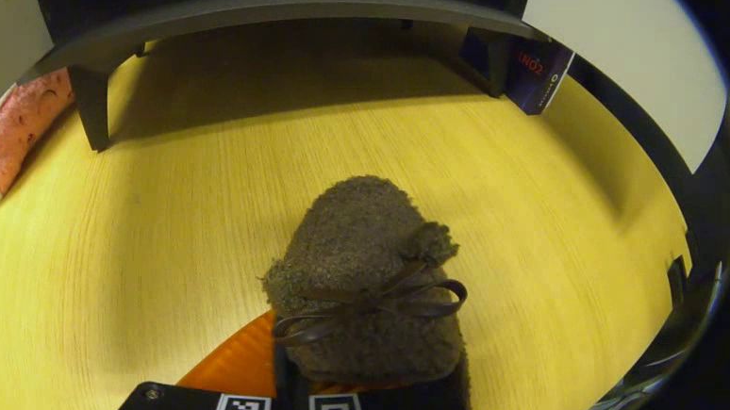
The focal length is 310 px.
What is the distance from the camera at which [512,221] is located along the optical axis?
0.814ft

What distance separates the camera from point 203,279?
0.171m

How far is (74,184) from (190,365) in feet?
0.713

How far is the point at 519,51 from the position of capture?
31.2 cm

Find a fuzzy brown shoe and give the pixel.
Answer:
[363,280]

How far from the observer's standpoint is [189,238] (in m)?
0.185

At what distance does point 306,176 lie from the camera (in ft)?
0.775

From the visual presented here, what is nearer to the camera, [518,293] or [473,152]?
[518,293]

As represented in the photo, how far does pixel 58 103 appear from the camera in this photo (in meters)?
0.193

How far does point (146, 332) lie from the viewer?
140 mm

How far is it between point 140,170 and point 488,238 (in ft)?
0.999

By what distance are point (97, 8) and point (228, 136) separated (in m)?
0.214

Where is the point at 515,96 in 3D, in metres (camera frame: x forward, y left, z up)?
(0.358, -0.218, 0.160)

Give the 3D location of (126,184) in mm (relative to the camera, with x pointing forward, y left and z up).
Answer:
(196, 199, 18)

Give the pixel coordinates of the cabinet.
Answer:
[273, 7]

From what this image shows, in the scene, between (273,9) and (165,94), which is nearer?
(273,9)

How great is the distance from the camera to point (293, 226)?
8.19 inches

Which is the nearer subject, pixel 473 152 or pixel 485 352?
pixel 485 352

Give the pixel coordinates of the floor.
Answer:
(141, 223)

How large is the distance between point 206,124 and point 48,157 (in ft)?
0.657
